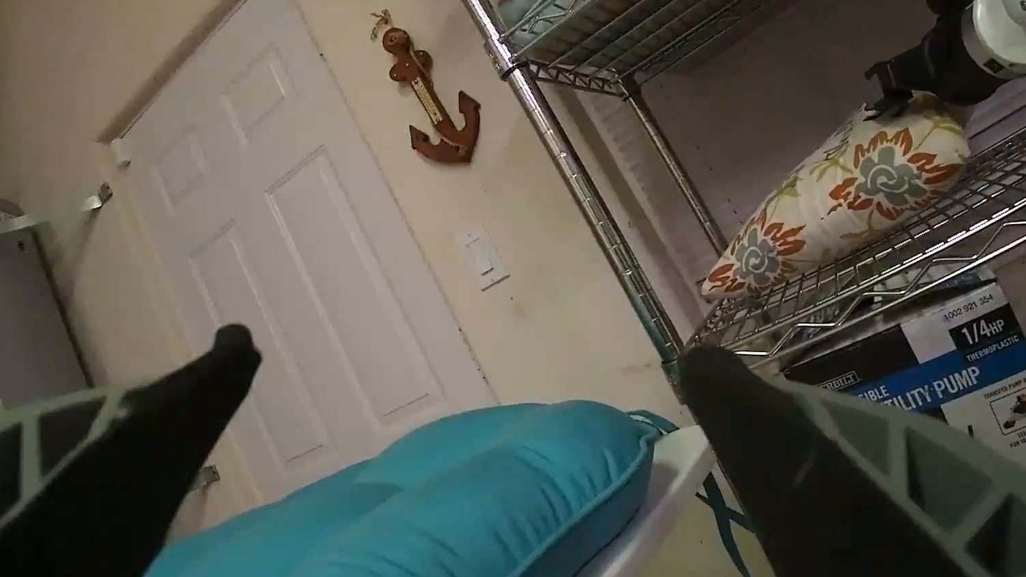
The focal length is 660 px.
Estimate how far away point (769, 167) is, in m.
1.10
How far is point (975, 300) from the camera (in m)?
0.51
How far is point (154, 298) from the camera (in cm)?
184.0
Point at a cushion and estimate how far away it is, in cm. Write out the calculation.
Location: (878, 173)
Opposite edges: (796, 170), (864, 243)
Size in pixels = √((864 − 796)² + (243 − 170)²) = 100 px
Actual size ≈ 9.8 cm
Depth = focal length × actual size / size in pixels = 660 × 9.8 / 100 = 64.7 cm
